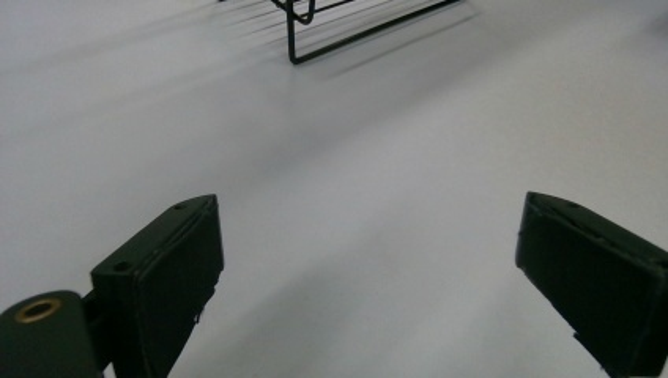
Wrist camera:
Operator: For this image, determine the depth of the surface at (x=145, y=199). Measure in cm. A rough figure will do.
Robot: It's roughly 16 cm from the lens.
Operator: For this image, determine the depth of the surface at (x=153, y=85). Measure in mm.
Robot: 211 mm, roughly.
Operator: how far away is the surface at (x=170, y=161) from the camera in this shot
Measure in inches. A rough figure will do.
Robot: Maybe 7 in.
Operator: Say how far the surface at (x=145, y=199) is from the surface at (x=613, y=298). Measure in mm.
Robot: 175 mm
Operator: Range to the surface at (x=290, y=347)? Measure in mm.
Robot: 130 mm or so.
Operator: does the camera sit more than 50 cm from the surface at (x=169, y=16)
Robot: No.
